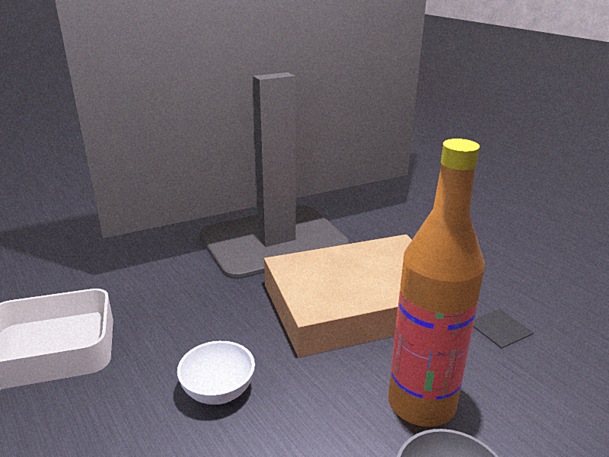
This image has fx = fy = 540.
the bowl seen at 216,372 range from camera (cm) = 63.5
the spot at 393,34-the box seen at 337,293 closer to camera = box seen at 337,293
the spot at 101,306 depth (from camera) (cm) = 73.1
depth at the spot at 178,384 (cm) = 62.4
